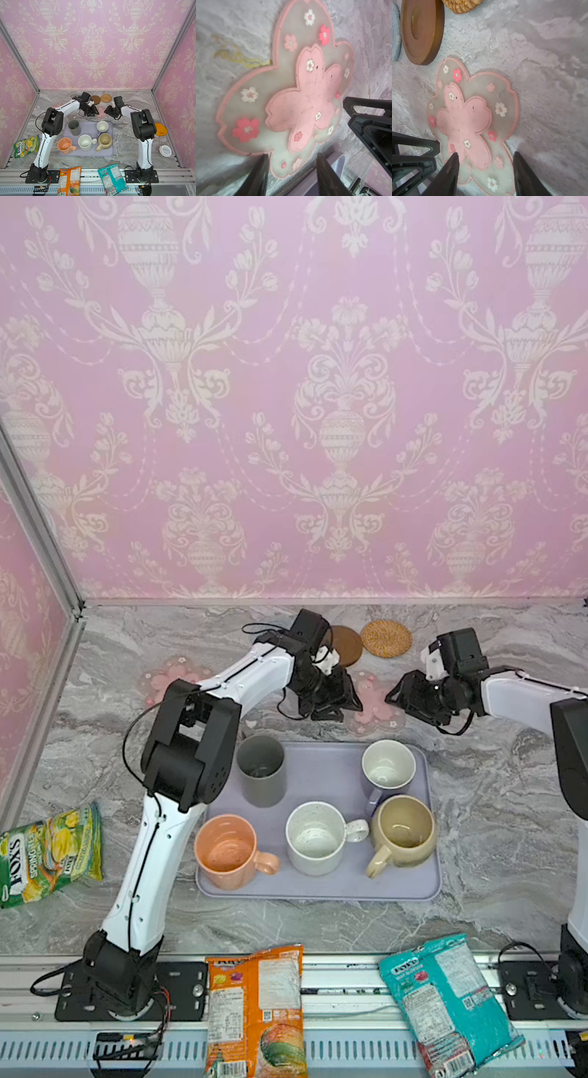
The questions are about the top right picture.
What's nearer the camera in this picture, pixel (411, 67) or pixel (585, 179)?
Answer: pixel (585, 179)
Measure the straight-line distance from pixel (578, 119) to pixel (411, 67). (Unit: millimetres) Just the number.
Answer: 242
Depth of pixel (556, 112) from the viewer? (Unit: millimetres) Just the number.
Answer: 76
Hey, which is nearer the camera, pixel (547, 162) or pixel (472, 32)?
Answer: pixel (547, 162)
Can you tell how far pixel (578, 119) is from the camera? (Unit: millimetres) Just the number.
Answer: 70
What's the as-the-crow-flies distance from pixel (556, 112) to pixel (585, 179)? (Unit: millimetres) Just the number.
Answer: 43
